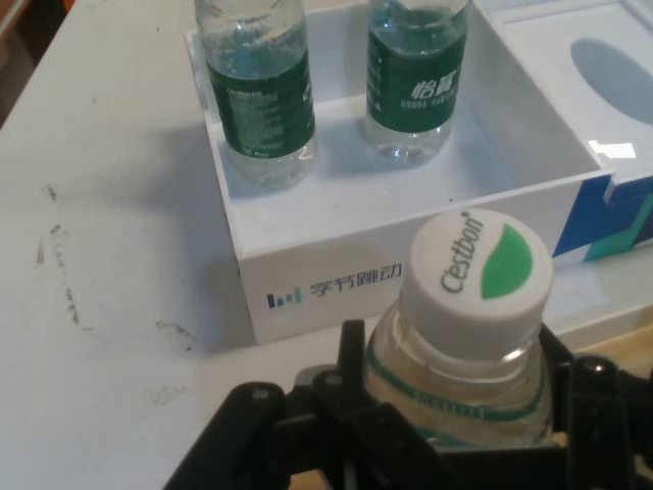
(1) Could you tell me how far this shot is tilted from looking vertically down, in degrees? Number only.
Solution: 39
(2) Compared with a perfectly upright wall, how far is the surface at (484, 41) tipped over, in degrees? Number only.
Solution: 2
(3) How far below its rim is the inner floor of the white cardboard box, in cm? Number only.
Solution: 7.7
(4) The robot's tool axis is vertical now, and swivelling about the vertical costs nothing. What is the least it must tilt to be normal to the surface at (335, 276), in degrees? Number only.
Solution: 90
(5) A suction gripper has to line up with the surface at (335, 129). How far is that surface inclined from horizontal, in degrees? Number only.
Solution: 1
